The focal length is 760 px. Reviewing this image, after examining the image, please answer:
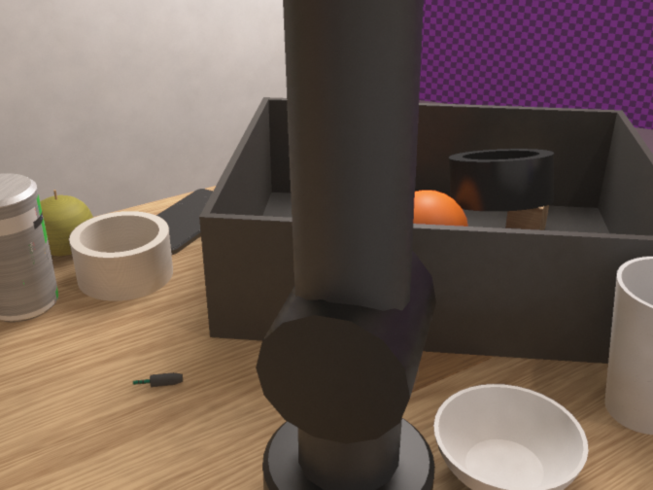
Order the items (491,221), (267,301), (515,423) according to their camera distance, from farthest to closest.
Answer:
1. (491,221)
2. (267,301)
3. (515,423)

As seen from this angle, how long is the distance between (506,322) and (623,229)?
0.772 feet

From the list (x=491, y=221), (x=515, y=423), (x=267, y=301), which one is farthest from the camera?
(x=491, y=221)

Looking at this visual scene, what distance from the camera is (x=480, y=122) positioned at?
33.57 inches

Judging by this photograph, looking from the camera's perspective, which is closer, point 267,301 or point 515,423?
point 515,423

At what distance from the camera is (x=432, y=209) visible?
0.714 meters

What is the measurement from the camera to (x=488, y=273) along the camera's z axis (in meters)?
0.610

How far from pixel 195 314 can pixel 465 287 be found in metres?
0.251

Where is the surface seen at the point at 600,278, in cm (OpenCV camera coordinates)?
(21.7, 2.7, 60.2)

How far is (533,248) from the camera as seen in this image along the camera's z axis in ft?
1.950

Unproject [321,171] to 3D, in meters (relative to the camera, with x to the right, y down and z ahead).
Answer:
(-0.003, -0.036, 0.370)

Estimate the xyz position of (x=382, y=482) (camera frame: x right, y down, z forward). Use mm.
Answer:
(35, 150, 478)

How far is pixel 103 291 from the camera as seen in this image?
28.24 inches

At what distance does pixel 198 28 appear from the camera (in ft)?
3.632

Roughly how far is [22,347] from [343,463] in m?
0.341

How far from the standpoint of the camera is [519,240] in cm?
59.2

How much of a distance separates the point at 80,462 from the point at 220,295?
176 mm

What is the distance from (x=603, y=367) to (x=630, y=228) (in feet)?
0.617

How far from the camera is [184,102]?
1143mm

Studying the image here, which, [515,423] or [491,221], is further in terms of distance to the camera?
[491,221]

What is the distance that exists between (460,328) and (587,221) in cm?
30.3

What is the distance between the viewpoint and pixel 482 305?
625 millimetres
